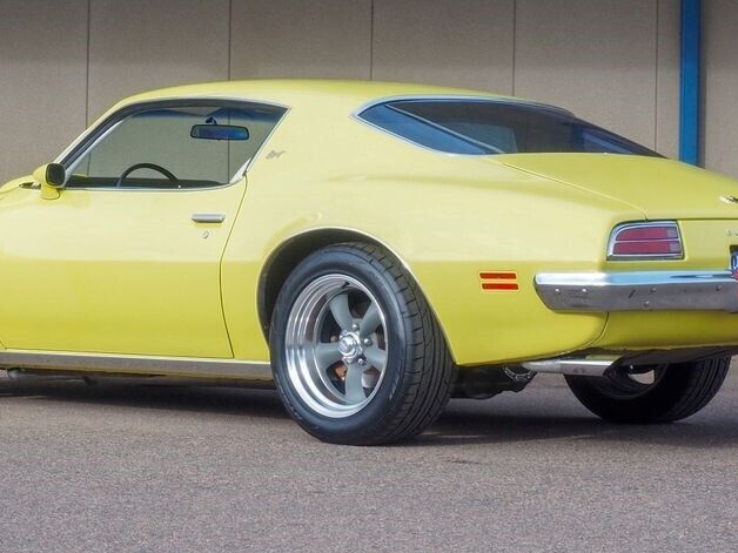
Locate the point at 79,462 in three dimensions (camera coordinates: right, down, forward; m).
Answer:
(-0.90, 0.58, 5.67)

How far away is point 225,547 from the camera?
14.2 ft

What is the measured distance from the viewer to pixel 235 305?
6.38 m

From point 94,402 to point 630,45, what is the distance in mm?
6353

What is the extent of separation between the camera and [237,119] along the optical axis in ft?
22.6

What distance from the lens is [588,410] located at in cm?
770

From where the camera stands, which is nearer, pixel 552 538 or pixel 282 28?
pixel 552 538

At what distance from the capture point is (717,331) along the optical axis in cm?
580

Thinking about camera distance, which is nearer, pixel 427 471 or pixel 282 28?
pixel 427 471

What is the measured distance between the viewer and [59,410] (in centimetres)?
729

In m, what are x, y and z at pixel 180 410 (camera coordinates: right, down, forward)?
(-0.77, 0.54, 7.38)

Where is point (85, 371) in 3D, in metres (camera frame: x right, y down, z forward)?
(-1.10, 0.37, 7.00)

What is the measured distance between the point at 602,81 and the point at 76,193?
21.4 ft

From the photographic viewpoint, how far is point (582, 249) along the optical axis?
5.52 m

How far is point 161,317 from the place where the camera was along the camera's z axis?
6.59 m

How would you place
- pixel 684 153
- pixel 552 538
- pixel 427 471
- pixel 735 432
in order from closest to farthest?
1. pixel 552 538
2. pixel 427 471
3. pixel 735 432
4. pixel 684 153

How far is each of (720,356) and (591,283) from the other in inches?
41.4

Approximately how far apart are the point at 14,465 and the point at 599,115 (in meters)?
7.94

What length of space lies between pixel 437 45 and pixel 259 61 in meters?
1.28

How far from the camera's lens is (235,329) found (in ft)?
21.1

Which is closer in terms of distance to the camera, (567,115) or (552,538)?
(552,538)

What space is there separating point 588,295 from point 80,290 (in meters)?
2.17

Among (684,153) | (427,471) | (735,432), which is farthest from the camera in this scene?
(684,153)
